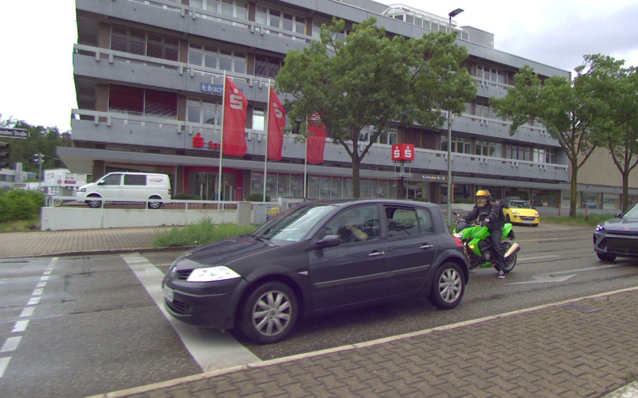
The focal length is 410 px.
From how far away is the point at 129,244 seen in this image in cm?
1233

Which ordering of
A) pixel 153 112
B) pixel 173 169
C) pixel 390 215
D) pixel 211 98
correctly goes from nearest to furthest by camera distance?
pixel 390 215, pixel 153 112, pixel 211 98, pixel 173 169

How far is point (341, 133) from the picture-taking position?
16409 mm

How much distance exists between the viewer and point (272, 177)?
108 ft

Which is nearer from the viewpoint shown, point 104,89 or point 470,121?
point 104,89

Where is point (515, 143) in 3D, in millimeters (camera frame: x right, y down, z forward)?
(22680, -6144, 47276)

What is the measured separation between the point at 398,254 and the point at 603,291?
11.0 feet

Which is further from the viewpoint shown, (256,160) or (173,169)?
(173,169)

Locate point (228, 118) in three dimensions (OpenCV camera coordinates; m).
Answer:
(-4.60, -3.96, 20.85)

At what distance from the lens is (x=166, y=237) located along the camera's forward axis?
42.5 ft

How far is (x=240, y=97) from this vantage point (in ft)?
67.9

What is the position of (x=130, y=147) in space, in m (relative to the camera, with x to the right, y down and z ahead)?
(-12.47, -3.29, 27.04)

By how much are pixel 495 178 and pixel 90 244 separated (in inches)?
1567

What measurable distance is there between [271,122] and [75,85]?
53.5 feet

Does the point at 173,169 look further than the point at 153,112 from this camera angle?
Yes

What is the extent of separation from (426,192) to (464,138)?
7.97 meters

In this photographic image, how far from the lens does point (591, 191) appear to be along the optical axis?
56.4 m

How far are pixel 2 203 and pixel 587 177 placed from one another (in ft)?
203

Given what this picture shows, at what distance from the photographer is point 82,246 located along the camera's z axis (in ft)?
38.2

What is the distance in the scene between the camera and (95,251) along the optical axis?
1142 cm

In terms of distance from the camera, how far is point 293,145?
3191 centimetres

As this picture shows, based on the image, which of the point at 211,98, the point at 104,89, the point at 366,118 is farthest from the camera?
the point at 211,98

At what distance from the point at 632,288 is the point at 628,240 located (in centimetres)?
399
